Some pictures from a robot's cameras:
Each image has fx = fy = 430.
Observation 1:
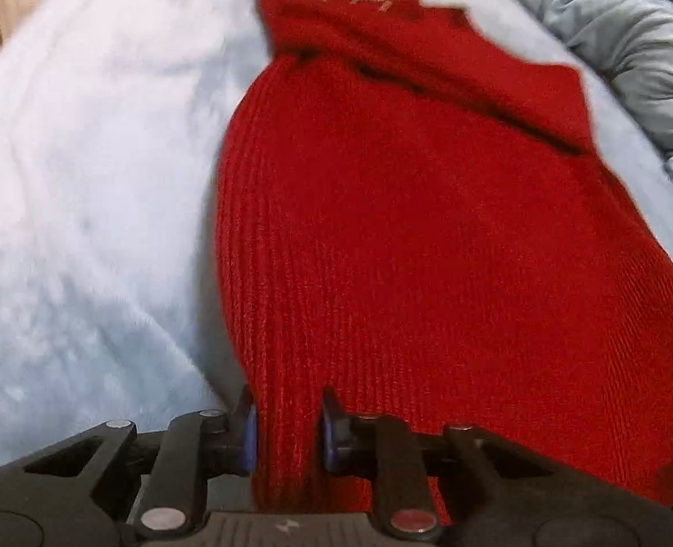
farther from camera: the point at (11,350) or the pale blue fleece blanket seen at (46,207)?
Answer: pale blue fleece blanket seen at (46,207)
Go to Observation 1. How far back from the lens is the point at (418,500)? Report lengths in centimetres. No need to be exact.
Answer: 7
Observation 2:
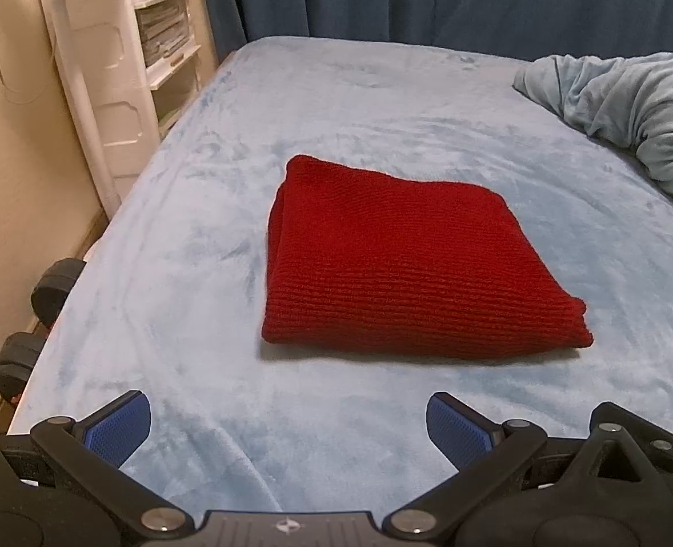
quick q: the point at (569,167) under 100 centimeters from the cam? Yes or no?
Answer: Yes
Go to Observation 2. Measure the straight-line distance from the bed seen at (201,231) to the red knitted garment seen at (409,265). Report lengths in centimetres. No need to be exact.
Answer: 28
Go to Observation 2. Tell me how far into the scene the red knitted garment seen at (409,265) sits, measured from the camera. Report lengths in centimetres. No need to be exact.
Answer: 37
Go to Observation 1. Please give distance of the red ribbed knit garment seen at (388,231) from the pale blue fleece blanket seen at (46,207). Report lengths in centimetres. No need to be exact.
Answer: 22
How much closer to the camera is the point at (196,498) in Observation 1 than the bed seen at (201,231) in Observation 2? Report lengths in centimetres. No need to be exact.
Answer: 45
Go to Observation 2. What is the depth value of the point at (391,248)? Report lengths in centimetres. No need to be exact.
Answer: 38
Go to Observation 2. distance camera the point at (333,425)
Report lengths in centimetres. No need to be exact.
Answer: 33
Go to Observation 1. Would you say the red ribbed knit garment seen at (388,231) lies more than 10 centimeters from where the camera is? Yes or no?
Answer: Yes
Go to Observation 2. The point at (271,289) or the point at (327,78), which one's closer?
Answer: point at (271,289)
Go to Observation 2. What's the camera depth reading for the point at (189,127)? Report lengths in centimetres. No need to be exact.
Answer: 75
